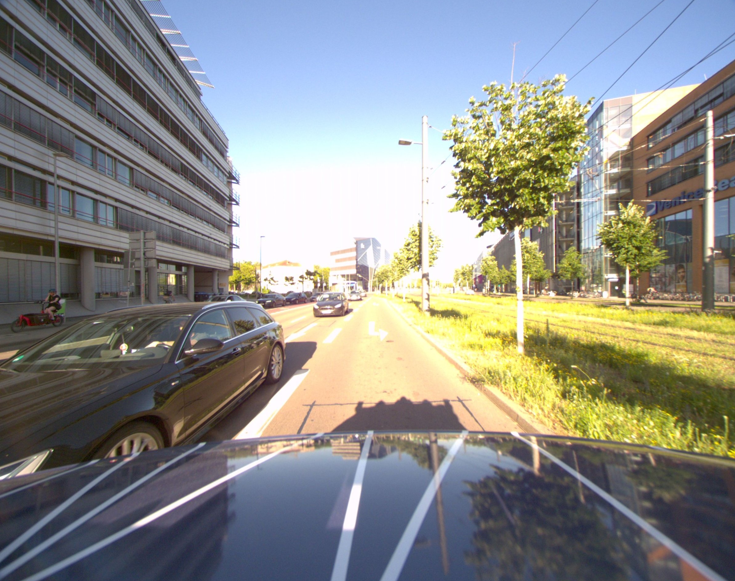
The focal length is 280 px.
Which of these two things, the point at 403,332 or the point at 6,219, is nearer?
the point at 403,332

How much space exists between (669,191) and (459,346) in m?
45.8

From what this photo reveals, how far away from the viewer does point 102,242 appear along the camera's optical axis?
1766 cm

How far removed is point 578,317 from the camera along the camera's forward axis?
1502 centimetres

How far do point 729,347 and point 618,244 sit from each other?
10.3 metres

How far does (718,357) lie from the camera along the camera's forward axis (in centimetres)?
696

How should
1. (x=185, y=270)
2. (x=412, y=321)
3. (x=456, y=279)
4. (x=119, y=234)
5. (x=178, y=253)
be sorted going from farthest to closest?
1. (x=456, y=279)
2. (x=185, y=270)
3. (x=178, y=253)
4. (x=119, y=234)
5. (x=412, y=321)

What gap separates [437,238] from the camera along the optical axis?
16.9 m

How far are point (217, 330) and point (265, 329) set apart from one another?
147cm

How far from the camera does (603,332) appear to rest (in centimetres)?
1076

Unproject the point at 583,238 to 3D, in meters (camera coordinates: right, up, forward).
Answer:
(37.72, 8.98, 48.44)

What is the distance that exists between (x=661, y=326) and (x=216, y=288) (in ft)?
129

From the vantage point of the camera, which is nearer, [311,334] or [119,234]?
[311,334]

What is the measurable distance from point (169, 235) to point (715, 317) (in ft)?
118

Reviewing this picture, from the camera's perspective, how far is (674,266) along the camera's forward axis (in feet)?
110

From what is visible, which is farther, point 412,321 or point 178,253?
point 178,253

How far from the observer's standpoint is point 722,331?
9630mm

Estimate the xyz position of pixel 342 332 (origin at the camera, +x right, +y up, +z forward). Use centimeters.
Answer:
(-100, -166, 1121)

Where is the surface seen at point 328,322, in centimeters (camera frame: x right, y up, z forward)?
(-200, -167, 1446)

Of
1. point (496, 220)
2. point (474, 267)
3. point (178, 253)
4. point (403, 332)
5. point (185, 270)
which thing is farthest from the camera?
point (474, 267)

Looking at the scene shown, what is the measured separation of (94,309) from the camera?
57.9ft

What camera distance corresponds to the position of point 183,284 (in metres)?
29.3

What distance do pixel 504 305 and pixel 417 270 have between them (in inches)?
516
